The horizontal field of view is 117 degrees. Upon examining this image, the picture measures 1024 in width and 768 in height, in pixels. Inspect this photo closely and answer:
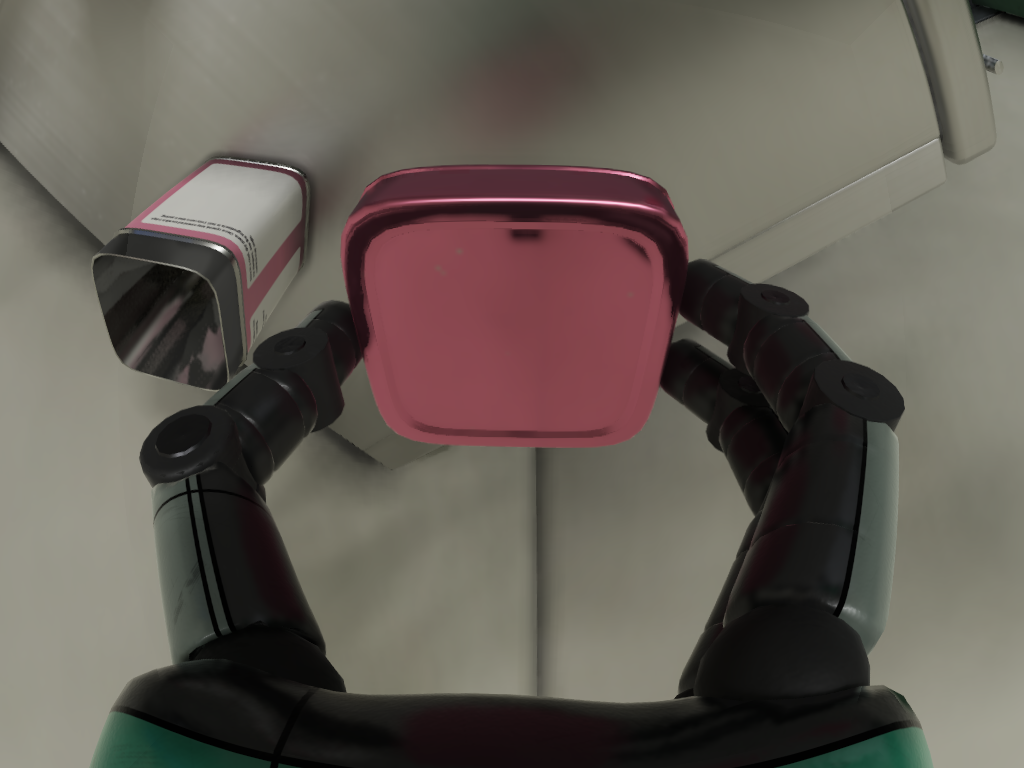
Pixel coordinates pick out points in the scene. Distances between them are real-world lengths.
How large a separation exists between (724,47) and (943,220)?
563 mm

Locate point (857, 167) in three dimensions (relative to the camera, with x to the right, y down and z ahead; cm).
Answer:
(21.0, -13.2, 23.4)

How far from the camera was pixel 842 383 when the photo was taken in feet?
0.227

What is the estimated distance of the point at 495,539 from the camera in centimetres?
57.0

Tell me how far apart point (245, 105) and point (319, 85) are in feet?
0.155

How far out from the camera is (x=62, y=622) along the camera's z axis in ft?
0.592

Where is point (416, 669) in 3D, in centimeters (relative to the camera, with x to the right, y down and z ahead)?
(-8.4, 25.0, 38.5)

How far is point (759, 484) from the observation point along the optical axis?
3.56 inches

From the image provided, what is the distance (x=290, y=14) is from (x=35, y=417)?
11.10 inches

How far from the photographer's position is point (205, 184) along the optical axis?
0.707 feet

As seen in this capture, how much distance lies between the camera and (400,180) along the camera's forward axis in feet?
0.330

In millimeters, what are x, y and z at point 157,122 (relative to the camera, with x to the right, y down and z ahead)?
(-215, -158, 221)

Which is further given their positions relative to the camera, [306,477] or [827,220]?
[306,477]

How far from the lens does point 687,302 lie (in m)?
0.112

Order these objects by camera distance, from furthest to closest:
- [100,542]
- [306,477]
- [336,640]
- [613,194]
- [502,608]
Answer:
[502,608] → [306,477] → [336,640] → [100,542] → [613,194]

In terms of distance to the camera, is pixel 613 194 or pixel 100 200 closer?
pixel 613 194

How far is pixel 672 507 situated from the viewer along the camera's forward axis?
54.6cm

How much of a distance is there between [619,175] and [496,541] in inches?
20.59

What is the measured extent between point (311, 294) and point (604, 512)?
442mm

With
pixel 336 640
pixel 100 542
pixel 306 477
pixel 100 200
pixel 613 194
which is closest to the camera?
pixel 613 194

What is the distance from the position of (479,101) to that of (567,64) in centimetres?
4.9

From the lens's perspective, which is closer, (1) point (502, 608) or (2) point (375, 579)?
(2) point (375, 579)

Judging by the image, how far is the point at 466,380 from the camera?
0.127 meters
